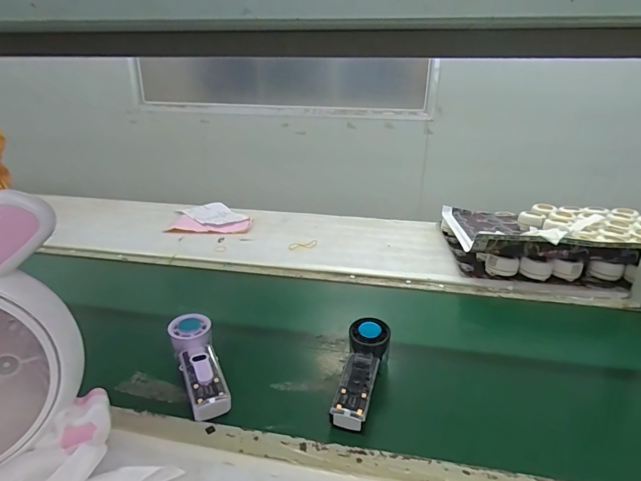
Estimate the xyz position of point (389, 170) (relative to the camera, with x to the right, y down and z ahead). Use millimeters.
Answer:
(387, -395, 2202)

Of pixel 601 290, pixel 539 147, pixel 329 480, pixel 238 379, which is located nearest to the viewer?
pixel 329 480

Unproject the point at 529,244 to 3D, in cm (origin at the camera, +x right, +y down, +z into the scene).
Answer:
(43.5, 0.9, 81.7)

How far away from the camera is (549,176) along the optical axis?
184.0 cm

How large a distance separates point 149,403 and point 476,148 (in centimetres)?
193.6

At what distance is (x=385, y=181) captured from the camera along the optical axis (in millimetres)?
2226

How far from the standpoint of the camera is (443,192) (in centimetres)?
211.1

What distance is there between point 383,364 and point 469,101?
67.29 inches

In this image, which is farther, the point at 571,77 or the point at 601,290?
the point at 571,77

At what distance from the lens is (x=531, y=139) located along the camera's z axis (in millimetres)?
1824

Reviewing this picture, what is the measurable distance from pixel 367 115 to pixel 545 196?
0.973 meters

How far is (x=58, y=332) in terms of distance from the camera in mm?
404

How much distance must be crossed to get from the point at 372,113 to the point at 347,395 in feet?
6.025

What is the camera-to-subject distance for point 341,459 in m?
0.428

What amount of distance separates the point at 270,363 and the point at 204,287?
9.28 inches

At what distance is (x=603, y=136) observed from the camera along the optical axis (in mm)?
1655

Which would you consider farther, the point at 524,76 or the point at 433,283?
the point at 524,76

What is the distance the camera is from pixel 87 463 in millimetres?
370

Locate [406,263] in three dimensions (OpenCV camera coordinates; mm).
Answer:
(206, 56, 936)

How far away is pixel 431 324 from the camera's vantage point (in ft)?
2.569

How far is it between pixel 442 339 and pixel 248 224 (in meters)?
0.652

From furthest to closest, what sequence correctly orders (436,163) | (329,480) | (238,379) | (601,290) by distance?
(436,163) → (601,290) → (238,379) → (329,480)
